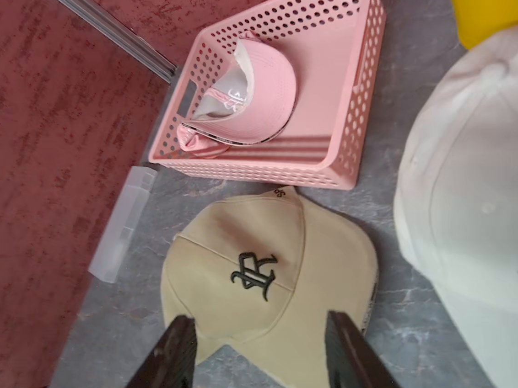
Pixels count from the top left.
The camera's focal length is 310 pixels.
Measured from the camera, the tan cap seen at (270, 268) is 31.0 cm away.
The arm's lateral step to align the jaws with the tan cap seen at (270, 268) is 1.2 cm to the right.
